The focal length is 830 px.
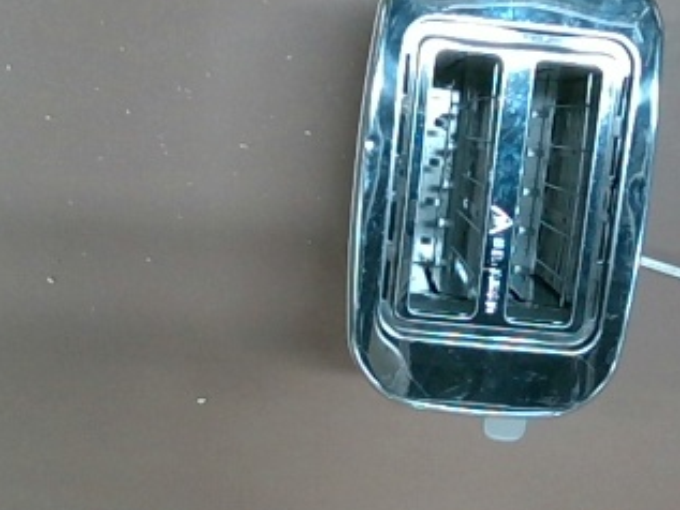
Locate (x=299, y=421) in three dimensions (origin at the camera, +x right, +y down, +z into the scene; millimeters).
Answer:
(-30, 126, 637)

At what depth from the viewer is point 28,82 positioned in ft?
1.979

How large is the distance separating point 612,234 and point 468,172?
8.2 centimetres

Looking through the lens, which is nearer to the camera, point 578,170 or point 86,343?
point 578,170

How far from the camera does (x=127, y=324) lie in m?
0.630

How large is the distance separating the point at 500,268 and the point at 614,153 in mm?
84

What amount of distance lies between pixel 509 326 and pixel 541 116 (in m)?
0.120

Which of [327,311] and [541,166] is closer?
[541,166]

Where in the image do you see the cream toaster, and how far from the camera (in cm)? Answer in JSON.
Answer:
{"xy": [503, 215], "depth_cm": 42.7}

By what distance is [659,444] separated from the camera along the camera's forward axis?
629mm

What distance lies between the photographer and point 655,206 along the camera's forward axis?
0.599 meters

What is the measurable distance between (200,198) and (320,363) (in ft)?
0.497

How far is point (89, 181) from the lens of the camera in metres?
0.613

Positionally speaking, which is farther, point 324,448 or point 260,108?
point 324,448

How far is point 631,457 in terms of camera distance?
0.631 meters

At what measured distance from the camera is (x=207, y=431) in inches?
25.25

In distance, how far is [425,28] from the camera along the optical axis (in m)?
0.413

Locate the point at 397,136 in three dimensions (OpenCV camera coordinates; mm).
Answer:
(30, -61, 423)
